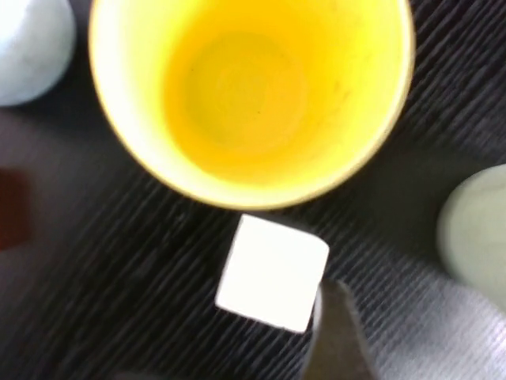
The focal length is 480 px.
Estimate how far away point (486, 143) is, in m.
0.209
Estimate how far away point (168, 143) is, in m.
0.136
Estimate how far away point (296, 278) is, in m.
0.179
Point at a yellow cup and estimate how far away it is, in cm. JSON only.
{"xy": [251, 103], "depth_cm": 19.9}
